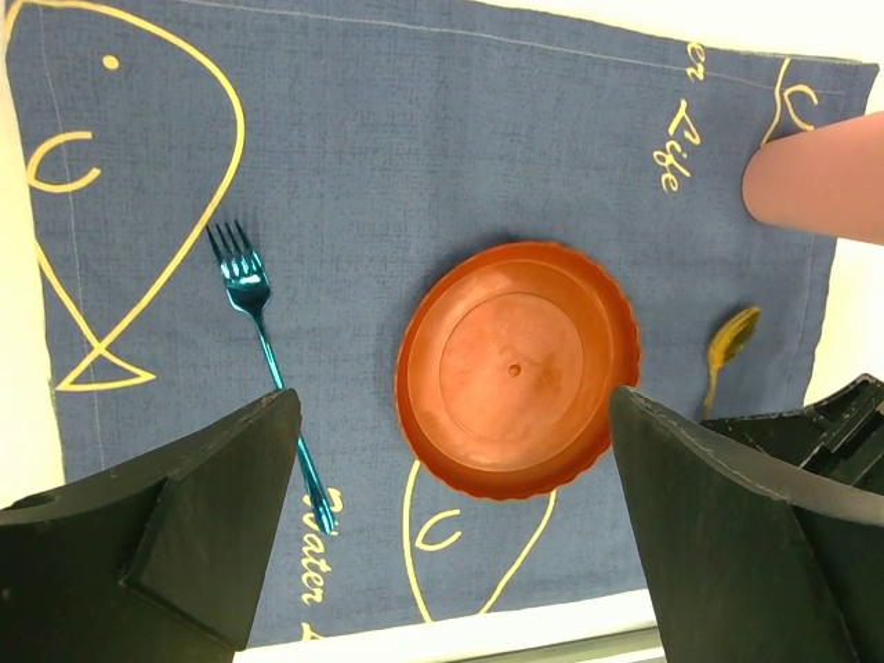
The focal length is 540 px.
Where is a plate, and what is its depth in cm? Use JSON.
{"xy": [517, 351], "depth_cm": 36.7}
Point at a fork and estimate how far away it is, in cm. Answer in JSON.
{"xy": [241, 265], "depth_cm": 31.3}
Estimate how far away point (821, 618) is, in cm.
6.4
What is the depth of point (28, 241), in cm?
28.6
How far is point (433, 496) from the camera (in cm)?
37.8
